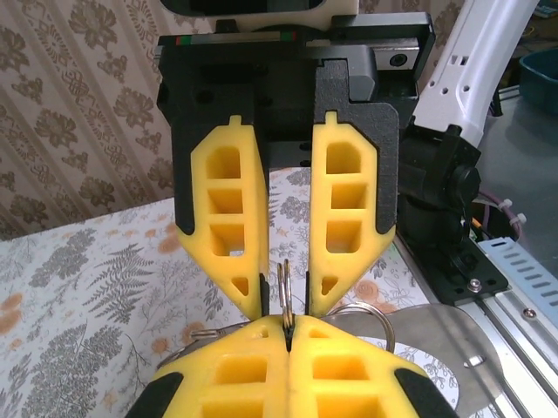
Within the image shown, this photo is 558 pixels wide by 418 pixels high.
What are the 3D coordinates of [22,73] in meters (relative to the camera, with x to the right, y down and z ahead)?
(-0.406, -0.213, 0.525)

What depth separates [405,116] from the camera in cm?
13.5

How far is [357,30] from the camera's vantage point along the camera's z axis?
0.381 feet

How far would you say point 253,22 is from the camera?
118 mm

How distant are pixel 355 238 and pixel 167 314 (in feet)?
1.203

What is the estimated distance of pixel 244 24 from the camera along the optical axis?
0.393ft

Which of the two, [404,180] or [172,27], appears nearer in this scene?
[404,180]

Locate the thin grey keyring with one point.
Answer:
(285,292)

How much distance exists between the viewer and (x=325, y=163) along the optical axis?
10.4 centimetres

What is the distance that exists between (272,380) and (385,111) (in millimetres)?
82

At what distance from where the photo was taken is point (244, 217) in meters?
0.104

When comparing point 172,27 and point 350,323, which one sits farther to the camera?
point 172,27

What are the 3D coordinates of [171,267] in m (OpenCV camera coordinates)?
(-0.157, 0.083, 0.480)

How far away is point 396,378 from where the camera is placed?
61mm

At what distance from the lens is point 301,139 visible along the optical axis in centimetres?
14.5

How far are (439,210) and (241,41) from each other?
0.302 metres

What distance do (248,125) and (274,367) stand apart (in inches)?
2.80

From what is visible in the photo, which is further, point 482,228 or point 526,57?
point 526,57
